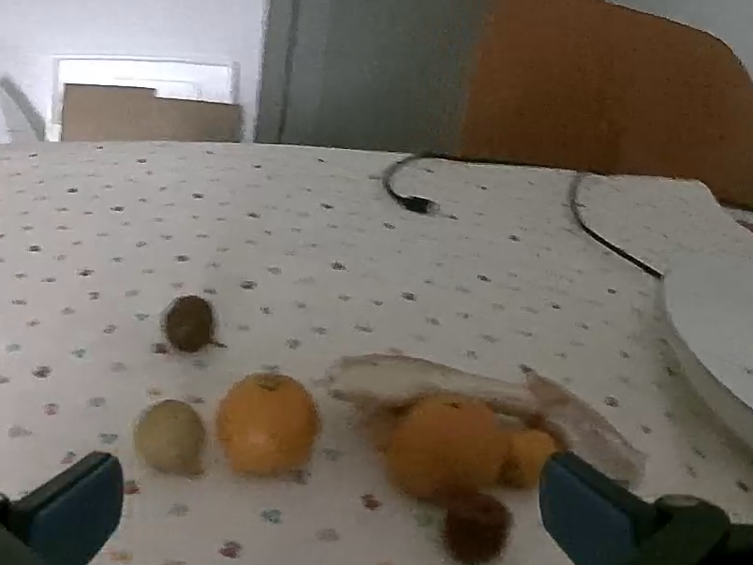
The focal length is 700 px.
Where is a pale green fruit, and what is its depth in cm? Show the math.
Location: (169, 437)
Opposite edges: (133, 430), (206, 442)
Size in the image = sqrt((206 - 133)^2 + (442 - 430)^2) = 74 px
Real size: about 2.7 cm
Depth = focal length * real size / size in the image = 700 * 2.7 / 74 = 25.5 cm
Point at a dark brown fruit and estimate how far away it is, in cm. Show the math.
Location: (190, 322)
Opposite edges: (189, 295), (189, 353)
Size in the image = 353 - 295 = 58 px
Real size: about 2.6 cm
Depth = focal length * real size / size in the image = 700 * 2.6 / 58 = 31.4 cm
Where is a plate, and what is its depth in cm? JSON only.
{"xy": [735, 325], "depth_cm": 37.7}
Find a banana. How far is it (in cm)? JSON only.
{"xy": [436, 386], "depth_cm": 27.1}
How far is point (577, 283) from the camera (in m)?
0.42
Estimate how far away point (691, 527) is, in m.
0.09
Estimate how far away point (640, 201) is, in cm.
56.7
